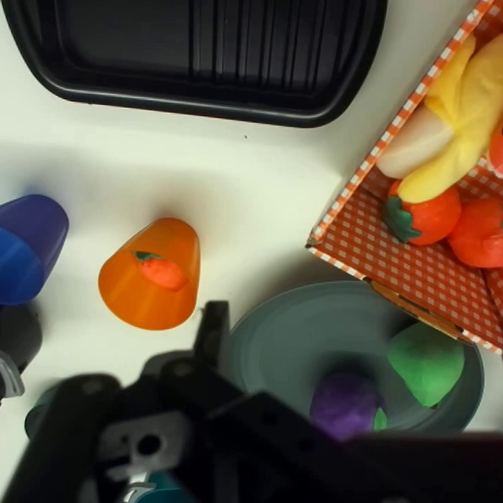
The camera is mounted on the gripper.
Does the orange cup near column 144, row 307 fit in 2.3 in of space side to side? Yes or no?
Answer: no
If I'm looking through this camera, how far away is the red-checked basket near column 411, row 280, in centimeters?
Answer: approximately 36.5 cm
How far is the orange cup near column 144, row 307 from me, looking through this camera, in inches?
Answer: approximately 17.0 in
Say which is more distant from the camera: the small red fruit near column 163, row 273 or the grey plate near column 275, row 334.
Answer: the grey plate
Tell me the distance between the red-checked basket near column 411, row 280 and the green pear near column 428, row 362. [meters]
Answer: approximately 0.102 m
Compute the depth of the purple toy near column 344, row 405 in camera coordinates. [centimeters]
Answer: approximately 46.7 cm
